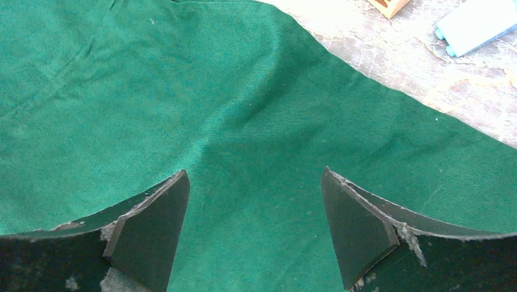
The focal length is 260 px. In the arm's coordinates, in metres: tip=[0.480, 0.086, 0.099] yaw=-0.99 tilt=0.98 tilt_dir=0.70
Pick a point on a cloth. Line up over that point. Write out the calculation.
Cloth: at (155, 87)
Where the gripper would land: (266, 174)
Offset right in the picture ≈ -0.103 m
Offset up in the picture ≈ 0.077 m
Picture right, in the arm's axes = (cos(yaw), sin(yaw)) = (cos(-0.99), sin(-0.99)) = (0.549, -0.836)
Picture up, in the arm's axes = (-sin(yaw), cos(yaw)) = (0.836, 0.549)
Move = offset right × picture right + offset up × picture up = -0.103 × (0.549, -0.836) + 0.077 × (0.836, 0.549) = (0.008, 0.128) m
New position = tip + move = (0.480, 0.086) + (0.008, 0.128) = (0.488, 0.214) m
Distance to move = √(0.008² + 0.128²) = 0.128 m
Lined up before the move (within 0.02 m)? 0.128 ≥ 0.02, so no
